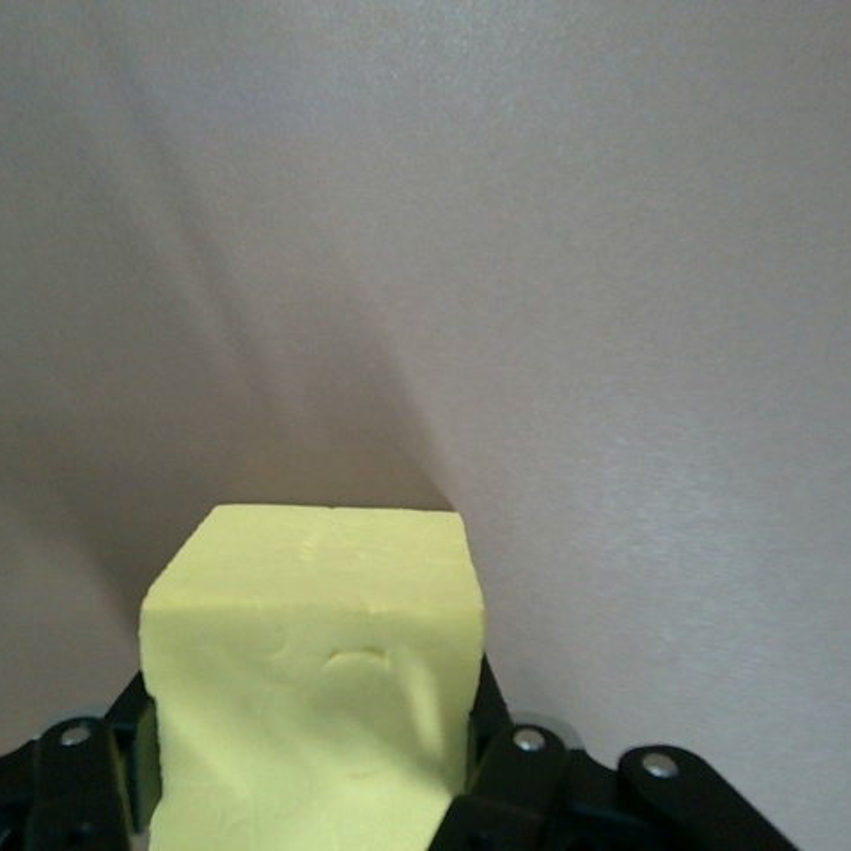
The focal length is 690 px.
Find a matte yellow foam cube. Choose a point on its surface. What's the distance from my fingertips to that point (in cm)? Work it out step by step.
Where the fingertips would meet: pixel (322, 693), depth ≈ 16.4 cm
Matte yellow foam cube: pixel (311, 637), depth ≈ 12.1 cm
Ahead = object depth − fingertip depth = 12.1 − 16.4 = -4.3 cm
Right of the fingertips ≈ 0.1 cm
Down from the fingertips ≈ -2.6 cm
Straight-line distance = √(ahead² + right² + down²) = √((-4.3)² + 0.1² + (-2.6)²) = 5.0 cm
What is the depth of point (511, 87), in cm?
15.8
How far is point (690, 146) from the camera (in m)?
0.16
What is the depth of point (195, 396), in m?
0.17
